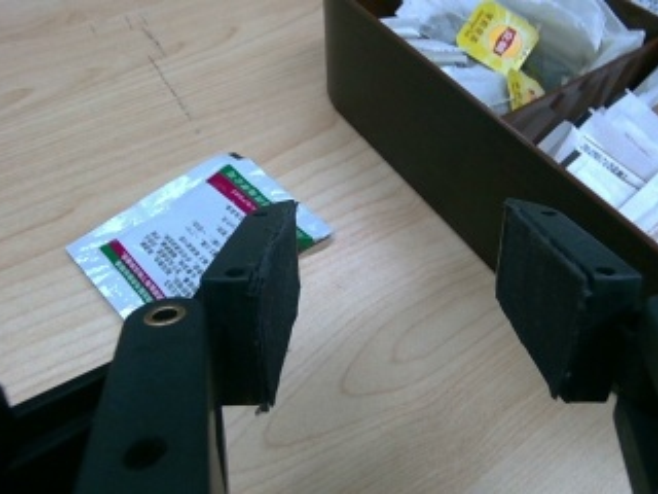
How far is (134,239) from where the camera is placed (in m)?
0.187

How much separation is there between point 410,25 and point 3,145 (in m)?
0.201

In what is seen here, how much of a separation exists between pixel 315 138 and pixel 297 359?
11.3cm

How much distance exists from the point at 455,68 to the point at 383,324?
0.346 feet

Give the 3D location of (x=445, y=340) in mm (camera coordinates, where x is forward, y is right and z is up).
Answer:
(162, 43, -35)

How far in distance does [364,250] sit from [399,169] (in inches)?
1.79

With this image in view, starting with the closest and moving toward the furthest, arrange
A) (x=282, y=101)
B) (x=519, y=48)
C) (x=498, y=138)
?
(x=498, y=138), (x=519, y=48), (x=282, y=101)

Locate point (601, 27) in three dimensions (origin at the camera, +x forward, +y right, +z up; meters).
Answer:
(0.191, 0.124, 0.100)

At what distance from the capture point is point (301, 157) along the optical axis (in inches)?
8.54

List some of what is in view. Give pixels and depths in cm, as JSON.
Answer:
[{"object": "silver printed foil sachet", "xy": [190, 233], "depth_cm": 18.7}]

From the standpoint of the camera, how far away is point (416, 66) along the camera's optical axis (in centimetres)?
15.9

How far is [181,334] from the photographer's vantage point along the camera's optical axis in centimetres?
7.1

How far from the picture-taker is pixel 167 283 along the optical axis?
0.173m

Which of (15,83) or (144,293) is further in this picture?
(15,83)

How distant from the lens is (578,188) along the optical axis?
12.0 cm

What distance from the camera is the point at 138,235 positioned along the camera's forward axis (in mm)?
189

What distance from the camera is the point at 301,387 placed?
155 millimetres

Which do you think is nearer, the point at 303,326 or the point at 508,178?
the point at 508,178
